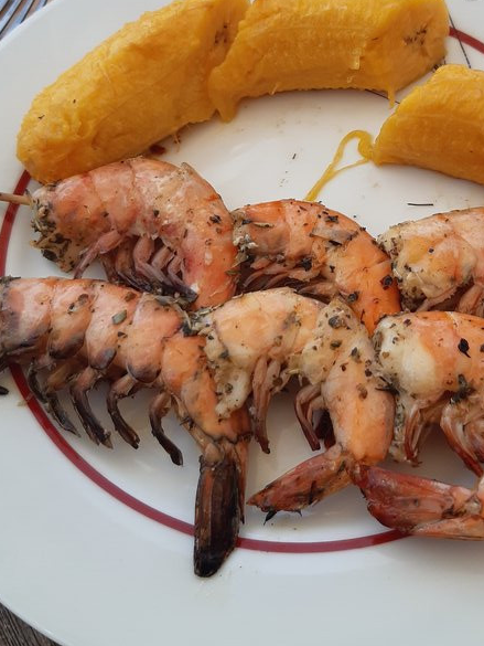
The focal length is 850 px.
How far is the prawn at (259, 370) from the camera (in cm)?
22.9
